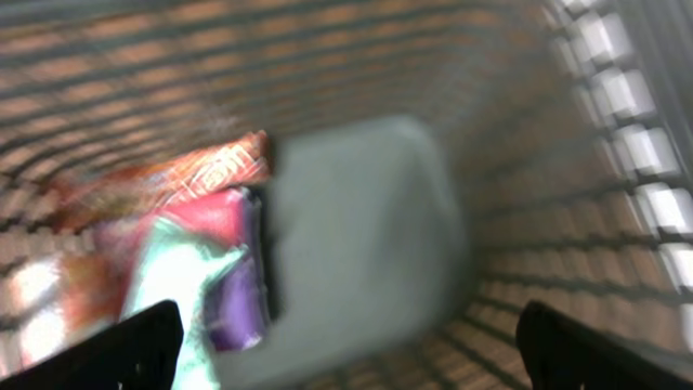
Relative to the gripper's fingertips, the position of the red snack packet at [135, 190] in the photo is higher.
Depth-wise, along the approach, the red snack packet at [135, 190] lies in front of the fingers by 20.6 cm.
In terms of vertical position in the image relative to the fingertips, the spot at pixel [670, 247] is further up.
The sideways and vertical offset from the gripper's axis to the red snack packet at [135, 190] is 18.7 cm left and 5.9 cm down.
